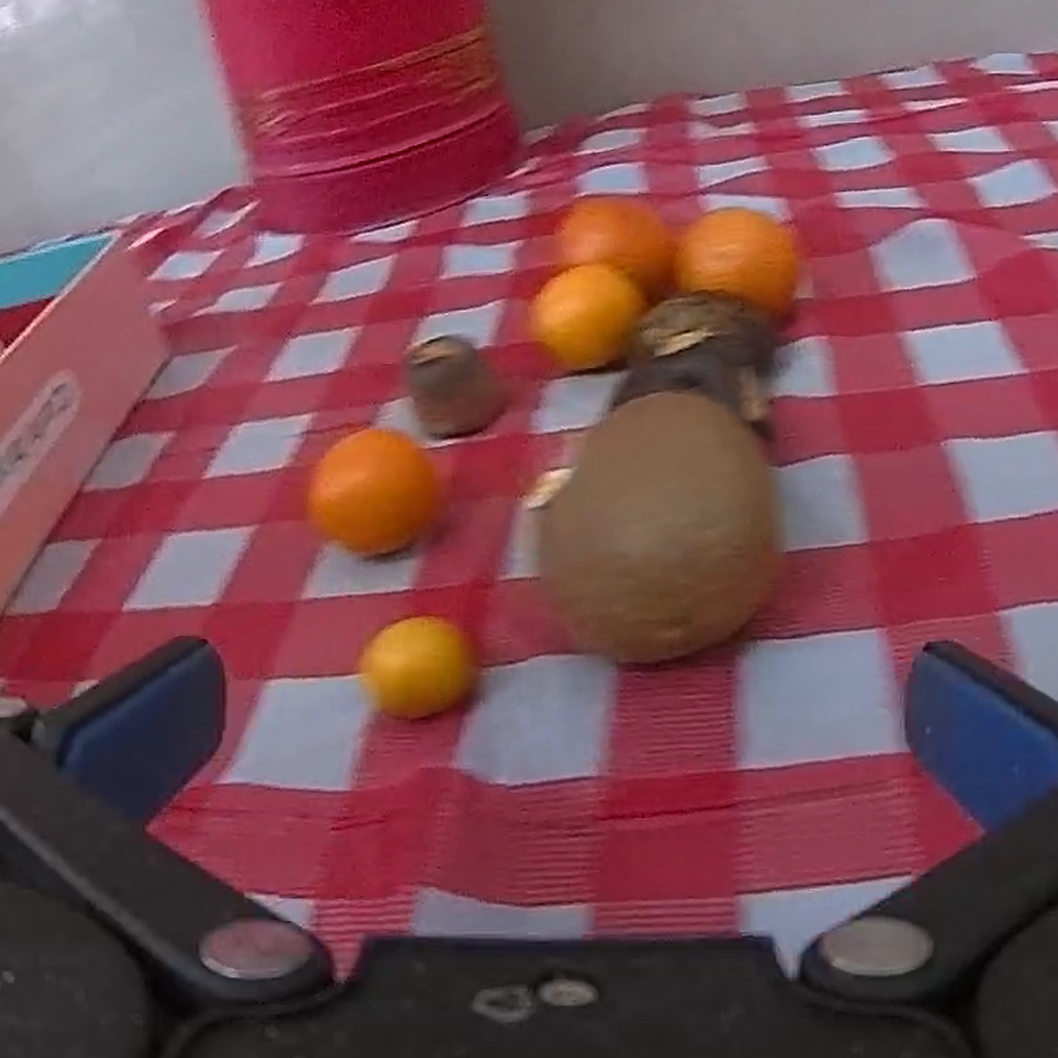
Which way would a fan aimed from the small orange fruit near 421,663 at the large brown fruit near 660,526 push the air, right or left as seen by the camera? right
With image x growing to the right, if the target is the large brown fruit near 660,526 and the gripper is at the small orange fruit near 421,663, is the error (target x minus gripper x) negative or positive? positive
